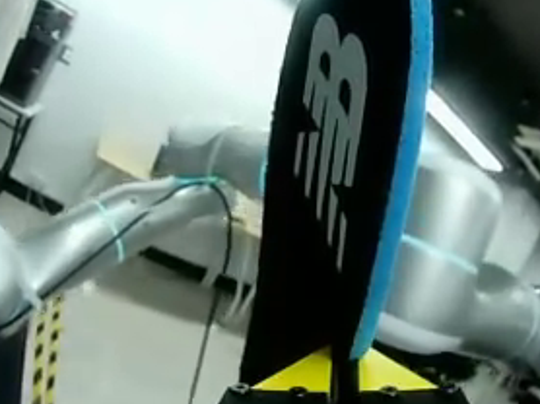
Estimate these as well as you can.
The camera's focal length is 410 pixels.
Input: Is pixel [533, 100] further away from the camera than pixel [439, 138]? Answer yes or no.
Output: No.
Input: What's the depth to pixel [515, 146] (metres)?
Output: 3.24 meters.
Input: As seen in the photo, which lies farther from the camera: pixel [255, 103] or pixel [86, 346]?
Output: Pixel [255, 103].
Input: Distance to pixel [509, 169] exceeds distance to pixel [6, 201] by how much (metres)?
Output: 1.16 meters.
Input: Can you measure pixel [509, 169] to pixel [439, 138] (metres)?
Output: 0.85 meters.
